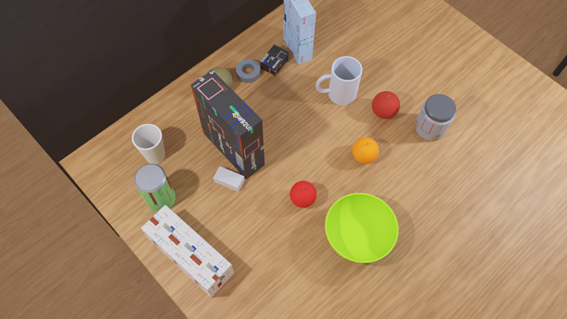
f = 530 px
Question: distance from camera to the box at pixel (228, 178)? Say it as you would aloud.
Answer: One hundred twenty-two centimetres

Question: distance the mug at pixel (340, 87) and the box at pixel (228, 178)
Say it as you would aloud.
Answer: Thirty-four centimetres

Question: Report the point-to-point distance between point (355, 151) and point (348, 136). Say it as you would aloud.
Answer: Eight centimetres

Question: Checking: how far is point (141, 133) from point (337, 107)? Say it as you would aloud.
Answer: Forty-eight centimetres

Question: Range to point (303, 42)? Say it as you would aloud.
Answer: One hundred thirty-two centimetres

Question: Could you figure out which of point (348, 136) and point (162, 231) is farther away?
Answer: Point (348, 136)

